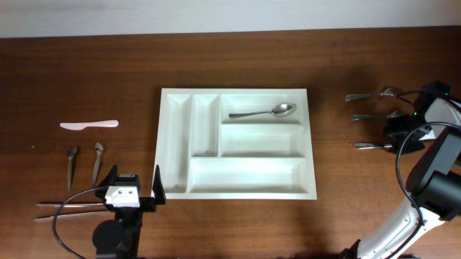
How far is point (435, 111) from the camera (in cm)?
67.4
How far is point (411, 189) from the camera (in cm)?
55.2
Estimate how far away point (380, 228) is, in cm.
65.7
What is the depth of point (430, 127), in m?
0.76
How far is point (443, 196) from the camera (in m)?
0.53
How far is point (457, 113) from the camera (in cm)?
62.6
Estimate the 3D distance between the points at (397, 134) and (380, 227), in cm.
30.4
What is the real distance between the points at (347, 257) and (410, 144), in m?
0.35
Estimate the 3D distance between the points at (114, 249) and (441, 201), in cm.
55.5
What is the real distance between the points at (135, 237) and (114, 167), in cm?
17.5
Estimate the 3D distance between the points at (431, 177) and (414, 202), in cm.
5.4
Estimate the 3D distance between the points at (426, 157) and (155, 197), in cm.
53.3
